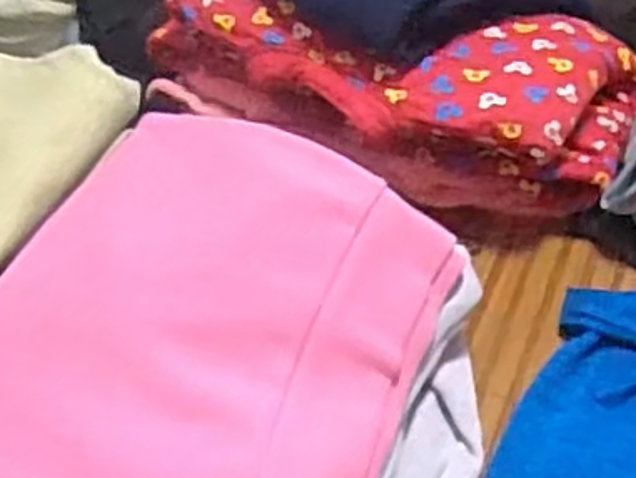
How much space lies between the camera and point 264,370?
0.55 m

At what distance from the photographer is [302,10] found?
2.606 feet

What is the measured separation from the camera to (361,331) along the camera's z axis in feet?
1.90

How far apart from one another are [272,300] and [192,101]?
0.34 metres

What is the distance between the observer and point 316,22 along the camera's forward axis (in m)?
0.79

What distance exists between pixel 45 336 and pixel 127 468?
0.09 meters

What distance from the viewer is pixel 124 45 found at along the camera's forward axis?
1054mm

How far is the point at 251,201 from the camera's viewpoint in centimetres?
59.7

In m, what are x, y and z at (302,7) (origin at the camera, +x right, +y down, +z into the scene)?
(-0.011, -0.180, 0.795)

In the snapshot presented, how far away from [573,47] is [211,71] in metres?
0.31

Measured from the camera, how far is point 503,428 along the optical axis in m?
0.62

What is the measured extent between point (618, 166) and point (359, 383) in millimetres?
282

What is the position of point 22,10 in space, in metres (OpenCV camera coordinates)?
(-0.246, -0.192, 0.879)

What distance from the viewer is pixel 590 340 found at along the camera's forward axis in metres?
0.65

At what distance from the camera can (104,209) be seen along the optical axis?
0.59 meters

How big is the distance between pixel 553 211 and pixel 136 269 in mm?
340

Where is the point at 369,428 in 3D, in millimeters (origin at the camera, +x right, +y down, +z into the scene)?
(29, 103, 559)
